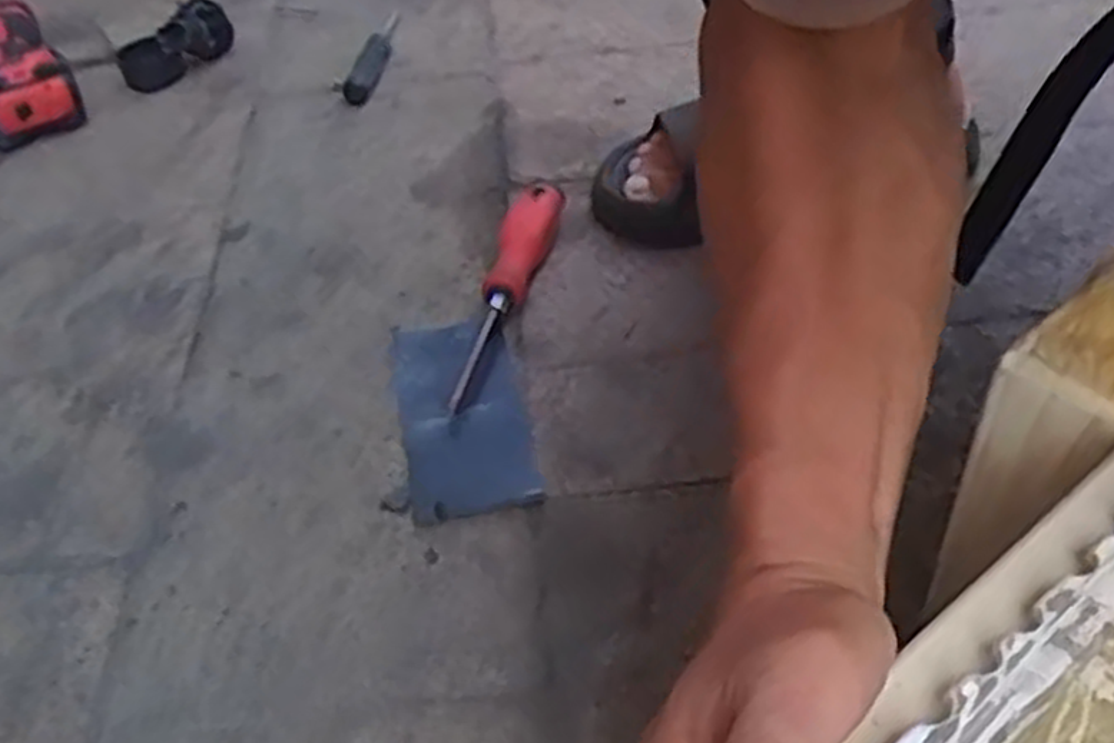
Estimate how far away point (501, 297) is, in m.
0.641
